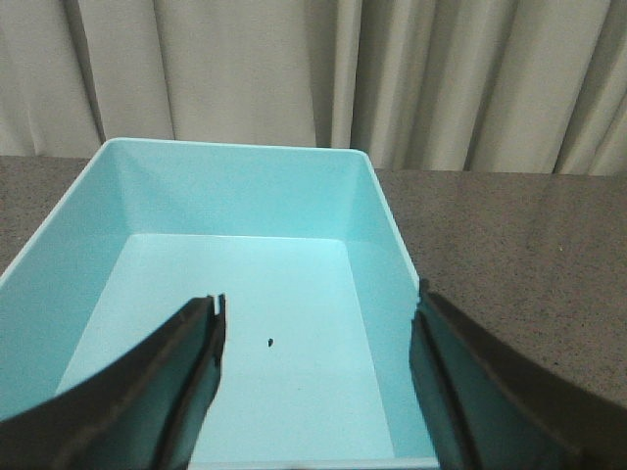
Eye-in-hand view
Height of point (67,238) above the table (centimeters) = 7.8
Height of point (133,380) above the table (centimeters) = 21.7
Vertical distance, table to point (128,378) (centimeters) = 21.7
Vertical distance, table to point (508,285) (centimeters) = 0.0
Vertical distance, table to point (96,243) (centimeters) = 4.5
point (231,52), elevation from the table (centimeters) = 14.5
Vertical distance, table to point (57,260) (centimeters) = 7.5
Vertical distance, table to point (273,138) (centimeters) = 3.9
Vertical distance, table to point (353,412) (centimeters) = 0.0
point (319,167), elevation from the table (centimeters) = 8.7
